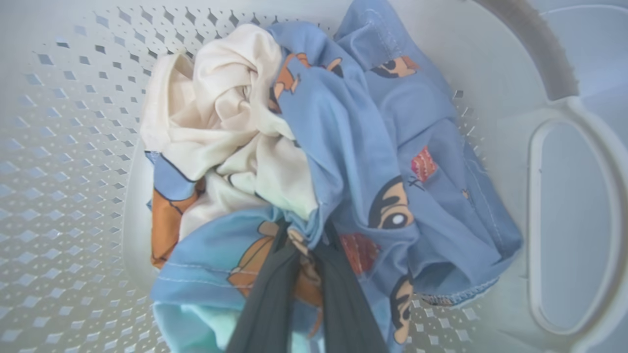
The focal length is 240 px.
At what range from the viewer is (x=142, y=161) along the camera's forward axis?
202 mm

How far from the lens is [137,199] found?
20.1 centimetres

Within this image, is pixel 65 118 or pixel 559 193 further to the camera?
pixel 65 118

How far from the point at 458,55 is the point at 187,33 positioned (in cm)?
15.0

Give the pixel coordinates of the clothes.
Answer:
(353, 146)

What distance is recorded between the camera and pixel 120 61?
14.6cm

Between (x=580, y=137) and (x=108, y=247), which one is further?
(x=108, y=247)

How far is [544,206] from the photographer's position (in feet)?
0.334

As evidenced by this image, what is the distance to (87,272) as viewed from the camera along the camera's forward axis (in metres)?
0.167

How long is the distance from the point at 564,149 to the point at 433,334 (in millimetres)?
119

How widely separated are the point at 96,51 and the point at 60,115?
0.047m

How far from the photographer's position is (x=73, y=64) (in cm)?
13.5

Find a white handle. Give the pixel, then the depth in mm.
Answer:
(579, 220), 90 mm

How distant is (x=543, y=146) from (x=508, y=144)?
15 millimetres

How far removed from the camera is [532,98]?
0.105 meters

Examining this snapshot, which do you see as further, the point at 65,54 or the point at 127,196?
the point at 127,196

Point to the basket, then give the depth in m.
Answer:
(59, 146), 0.148 m

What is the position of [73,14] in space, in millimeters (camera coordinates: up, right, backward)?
(81, -121, -115)

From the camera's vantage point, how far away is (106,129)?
0.172 metres

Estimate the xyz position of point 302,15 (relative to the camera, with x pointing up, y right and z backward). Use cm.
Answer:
(8.6, -0.6, -13.0)
